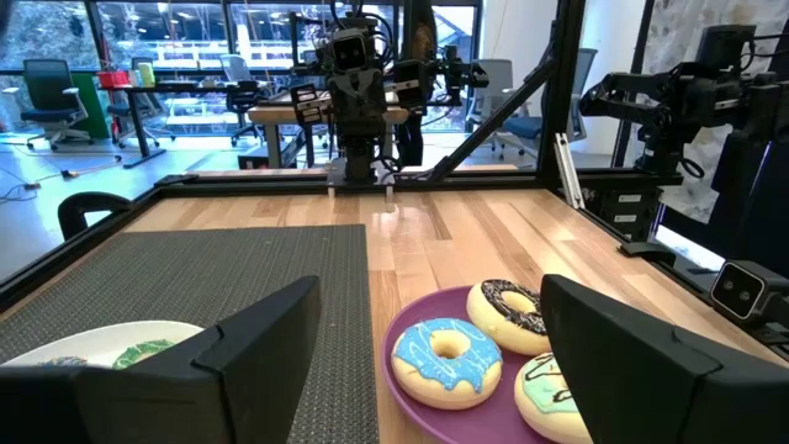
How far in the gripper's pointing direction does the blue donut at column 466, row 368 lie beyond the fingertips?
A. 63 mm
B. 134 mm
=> B
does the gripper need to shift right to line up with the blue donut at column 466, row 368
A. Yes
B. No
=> A
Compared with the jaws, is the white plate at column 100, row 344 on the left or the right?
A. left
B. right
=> A
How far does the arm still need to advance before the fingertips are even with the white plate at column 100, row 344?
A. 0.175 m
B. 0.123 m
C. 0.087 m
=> A
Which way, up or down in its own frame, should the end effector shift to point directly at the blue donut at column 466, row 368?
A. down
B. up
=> A
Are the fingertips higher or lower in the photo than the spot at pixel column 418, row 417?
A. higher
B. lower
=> A
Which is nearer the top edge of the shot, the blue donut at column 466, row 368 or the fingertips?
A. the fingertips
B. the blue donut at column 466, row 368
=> A
